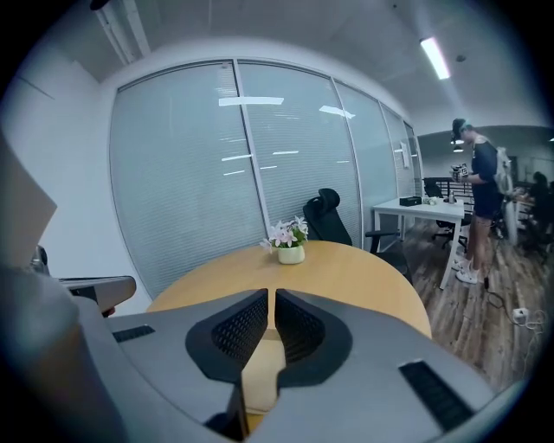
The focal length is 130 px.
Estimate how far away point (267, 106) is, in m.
0.815
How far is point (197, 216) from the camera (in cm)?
79.3
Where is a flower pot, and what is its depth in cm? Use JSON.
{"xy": [289, 256], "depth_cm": 56.6}
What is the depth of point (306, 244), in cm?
75.3
